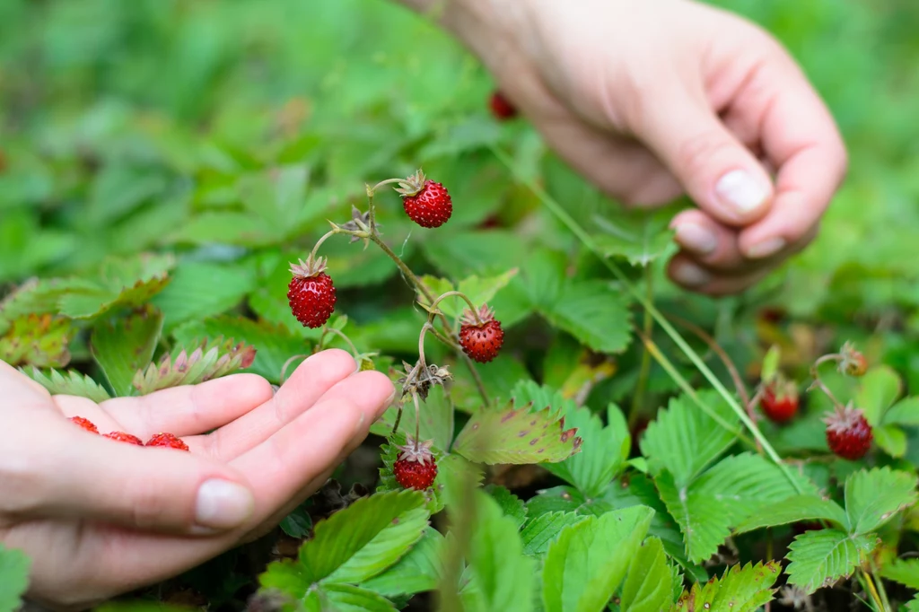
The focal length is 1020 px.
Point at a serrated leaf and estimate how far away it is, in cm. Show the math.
Position in the image: (515, 436)
Endpoints: (457, 436), (580, 438)
Span in pixels = sqrt((580 - 457)^2 + (438 - 436)^2) = 123 px
Actual span: about 2.7 cm
Distance = focal length * actual span / span in pixels = 1020 * 2.7 / 123 = 22.4 cm
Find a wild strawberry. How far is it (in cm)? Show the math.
Position in the image: (310, 292)
Endpoints: (307, 257), (314, 327)
Span in pixels = sqrt((314 - 307)^2 + (327 - 257)^2) = 70 px
Actual span: about 1.5 cm
Distance = focal length * actual span / span in pixels = 1020 * 1.5 / 70 = 21.9 cm
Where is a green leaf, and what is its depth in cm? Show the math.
Position in the image: (354, 542)
Endpoints: (264, 586), (424, 502)
Span in pixels = sqrt((424 - 264)^2 + (586 - 502)^2) = 181 px
Actual span: about 3.6 cm
Distance = focal length * actual span / span in pixels = 1020 * 3.6 / 181 = 20.3 cm
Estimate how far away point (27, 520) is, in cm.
18.9
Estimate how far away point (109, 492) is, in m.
0.179
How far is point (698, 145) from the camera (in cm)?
29.7
